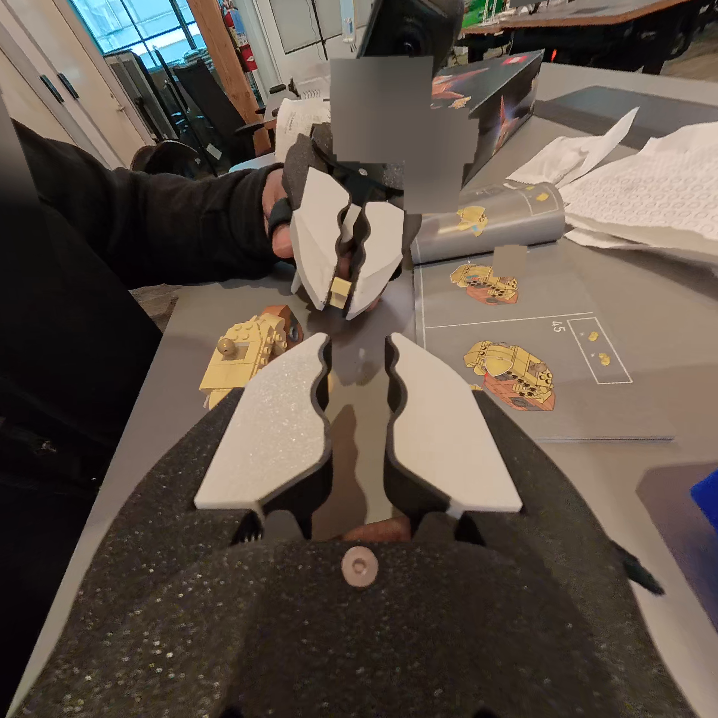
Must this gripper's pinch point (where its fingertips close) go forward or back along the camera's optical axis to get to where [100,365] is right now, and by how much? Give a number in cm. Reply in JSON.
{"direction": "forward", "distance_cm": 11.3}

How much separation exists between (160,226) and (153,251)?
3.3cm

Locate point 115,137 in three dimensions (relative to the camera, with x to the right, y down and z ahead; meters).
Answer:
(-2.233, -2.034, 2.761)

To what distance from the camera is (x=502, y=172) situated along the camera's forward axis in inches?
15.17

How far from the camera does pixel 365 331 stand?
10.07 inches

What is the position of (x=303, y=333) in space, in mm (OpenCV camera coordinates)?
(-49, -23, 268)

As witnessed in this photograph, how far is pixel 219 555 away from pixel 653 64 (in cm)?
297.3

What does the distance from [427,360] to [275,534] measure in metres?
0.073

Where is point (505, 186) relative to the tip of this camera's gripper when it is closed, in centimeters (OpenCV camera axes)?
(17.2, -19.3, 21.0)

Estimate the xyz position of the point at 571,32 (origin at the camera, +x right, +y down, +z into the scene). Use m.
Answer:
(1.283, -1.969, 1.818)

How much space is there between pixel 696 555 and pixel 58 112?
3.631 metres

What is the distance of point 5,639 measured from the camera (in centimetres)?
15.3

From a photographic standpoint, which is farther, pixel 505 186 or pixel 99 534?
pixel 505 186

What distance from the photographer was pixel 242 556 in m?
0.051

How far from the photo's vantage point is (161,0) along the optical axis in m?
4.134

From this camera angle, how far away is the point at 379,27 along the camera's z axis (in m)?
0.154

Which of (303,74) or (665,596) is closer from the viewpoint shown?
(665,596)

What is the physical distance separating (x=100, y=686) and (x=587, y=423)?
203mm

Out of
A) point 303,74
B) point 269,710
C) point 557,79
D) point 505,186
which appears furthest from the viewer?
point 557,79

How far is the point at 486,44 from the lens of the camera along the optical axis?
265.4 cm

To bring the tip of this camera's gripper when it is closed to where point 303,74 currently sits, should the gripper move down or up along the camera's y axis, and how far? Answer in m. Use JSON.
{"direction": "up", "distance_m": 0.353}

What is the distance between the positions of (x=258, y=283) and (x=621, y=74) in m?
0.707

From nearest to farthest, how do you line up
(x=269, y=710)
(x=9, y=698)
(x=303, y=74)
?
(x=269, y=710)
(x=9, y=698)
(x=303, y=74)

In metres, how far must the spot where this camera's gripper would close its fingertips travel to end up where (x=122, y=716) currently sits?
0.123

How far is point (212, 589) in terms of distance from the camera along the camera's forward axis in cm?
4.7

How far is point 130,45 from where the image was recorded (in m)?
4.319

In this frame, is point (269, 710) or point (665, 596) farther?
point (665, 596)
